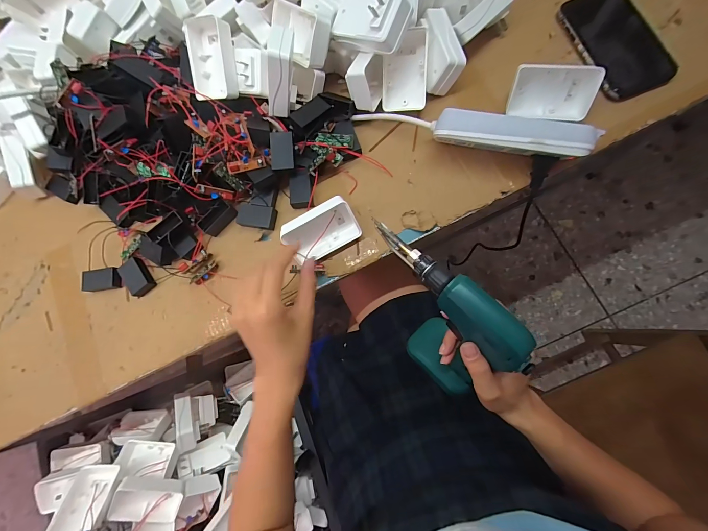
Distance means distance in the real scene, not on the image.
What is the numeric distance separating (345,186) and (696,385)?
0.84m

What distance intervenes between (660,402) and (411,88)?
0.85 meters

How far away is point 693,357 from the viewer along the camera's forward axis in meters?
0.65

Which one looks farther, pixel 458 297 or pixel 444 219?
pixel 444 219

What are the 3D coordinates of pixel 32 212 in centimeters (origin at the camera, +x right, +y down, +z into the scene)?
(-50.4, -8.4, 48.8)

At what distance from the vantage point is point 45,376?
1.436 ft

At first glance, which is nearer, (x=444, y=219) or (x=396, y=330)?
(x=444, y=219)

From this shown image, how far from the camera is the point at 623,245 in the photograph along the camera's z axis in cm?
101.4

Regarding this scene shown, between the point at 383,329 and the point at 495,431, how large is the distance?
20.4 cm

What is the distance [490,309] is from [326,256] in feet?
0.70

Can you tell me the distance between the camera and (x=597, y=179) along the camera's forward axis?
105.7cm

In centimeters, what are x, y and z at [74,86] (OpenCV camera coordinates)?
(-34.9, -22.3, 38.8)

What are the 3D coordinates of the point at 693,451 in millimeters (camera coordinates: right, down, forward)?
(730, 401, 670)

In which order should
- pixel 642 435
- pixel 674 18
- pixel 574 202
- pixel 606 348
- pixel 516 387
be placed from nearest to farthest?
1. pixel 516 387
2. pixel 674 18
3. pixel 642 435
4. pixel 606 348
5. pixel 574 202

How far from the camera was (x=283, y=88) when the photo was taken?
381 millimetres

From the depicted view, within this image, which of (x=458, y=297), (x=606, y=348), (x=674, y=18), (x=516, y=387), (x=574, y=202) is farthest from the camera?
(x=574, y=202)

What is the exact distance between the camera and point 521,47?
417 millimetres

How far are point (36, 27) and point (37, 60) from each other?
7.6 centimetres

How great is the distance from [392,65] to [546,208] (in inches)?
37.10

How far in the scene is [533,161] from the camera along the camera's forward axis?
14.93 inches

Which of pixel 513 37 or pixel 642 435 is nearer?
pixel 513 37

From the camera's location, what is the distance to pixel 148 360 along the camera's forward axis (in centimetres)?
42.4

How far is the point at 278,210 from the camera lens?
17.00 inches
